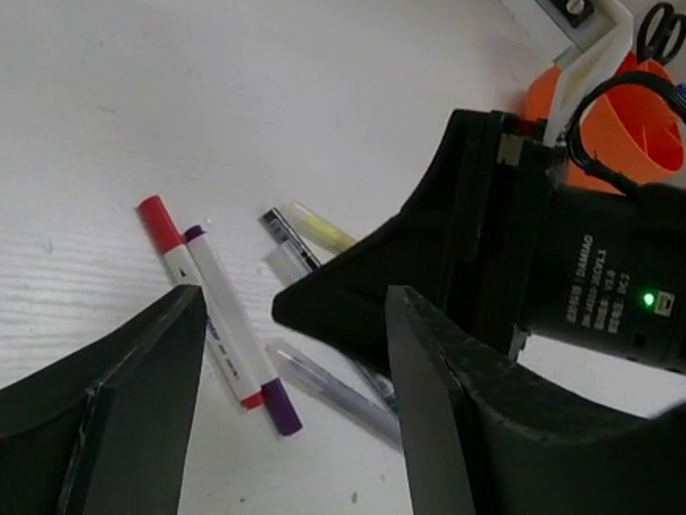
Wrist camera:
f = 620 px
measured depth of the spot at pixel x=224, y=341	324 millimeters
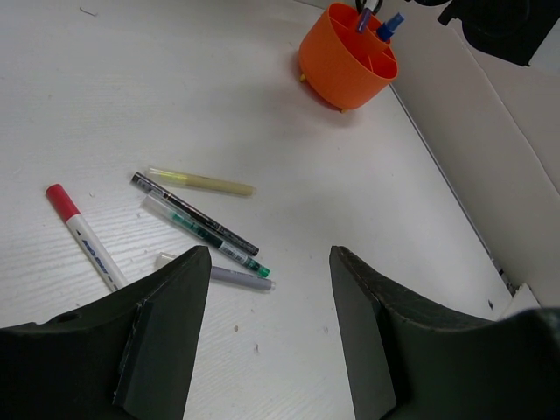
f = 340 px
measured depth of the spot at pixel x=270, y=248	373 millimeters
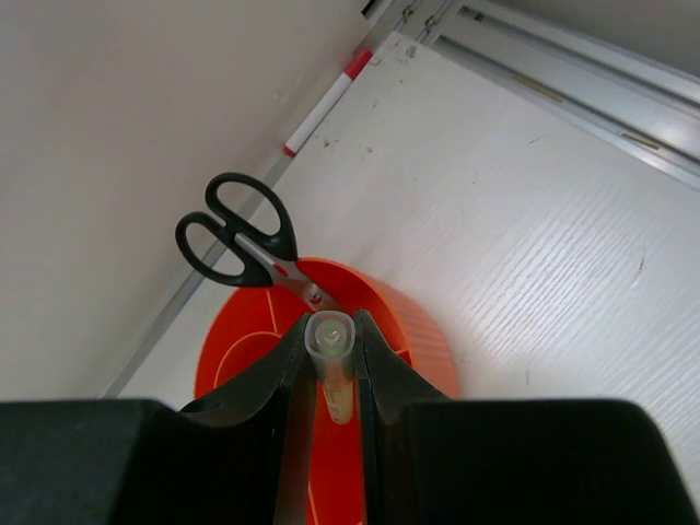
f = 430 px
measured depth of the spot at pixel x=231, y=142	380 millimeters
